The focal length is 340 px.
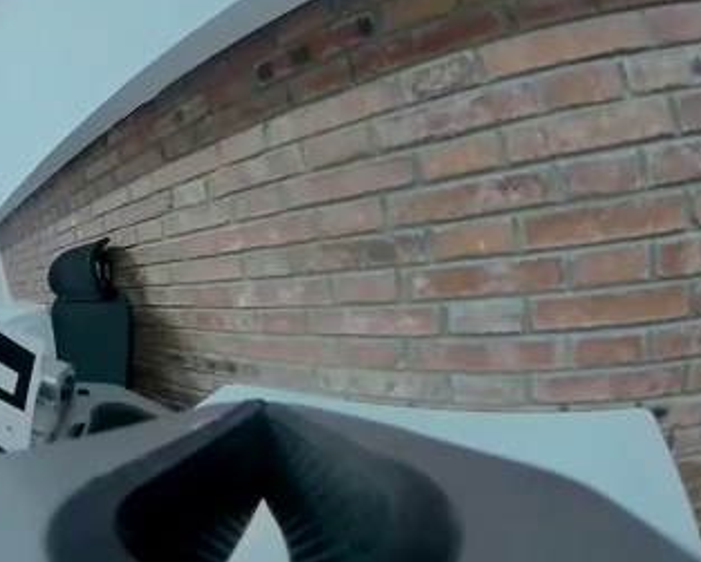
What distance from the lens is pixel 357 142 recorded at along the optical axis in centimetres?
49.1

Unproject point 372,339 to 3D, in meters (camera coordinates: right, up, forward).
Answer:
(0.038, -0.098, 0.577)

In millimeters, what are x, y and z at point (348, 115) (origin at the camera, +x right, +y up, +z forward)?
(3, 251, 483)

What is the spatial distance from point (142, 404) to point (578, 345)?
21.02 inches

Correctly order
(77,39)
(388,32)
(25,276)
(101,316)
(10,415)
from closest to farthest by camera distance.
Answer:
1. (10,415)
2. (388,32)
3. (77,39)
4. (101,316)
5. (25,276)

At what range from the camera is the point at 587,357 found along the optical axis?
0.451 m

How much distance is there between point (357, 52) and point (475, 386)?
0.540m

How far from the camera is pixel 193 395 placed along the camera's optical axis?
83.7cm

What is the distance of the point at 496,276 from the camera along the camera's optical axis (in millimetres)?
475

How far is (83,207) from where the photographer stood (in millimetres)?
866

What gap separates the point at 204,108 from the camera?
576mm

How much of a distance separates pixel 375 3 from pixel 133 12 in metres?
0.445

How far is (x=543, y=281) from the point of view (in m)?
0.452

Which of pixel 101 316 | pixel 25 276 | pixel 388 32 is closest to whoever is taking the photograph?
pixel 388 32

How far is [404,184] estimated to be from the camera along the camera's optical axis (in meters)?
0.486

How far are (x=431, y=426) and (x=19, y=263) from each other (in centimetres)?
212.8

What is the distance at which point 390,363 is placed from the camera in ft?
1.885

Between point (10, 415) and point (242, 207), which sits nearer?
point (10, 415)

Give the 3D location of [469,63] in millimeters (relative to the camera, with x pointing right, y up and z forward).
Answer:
(170, 283, 401)

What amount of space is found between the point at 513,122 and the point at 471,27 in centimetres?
13.9

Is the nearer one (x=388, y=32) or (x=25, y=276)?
(x=388, y=32)

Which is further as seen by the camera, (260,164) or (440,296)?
(260,164)

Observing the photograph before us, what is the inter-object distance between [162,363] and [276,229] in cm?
58.6
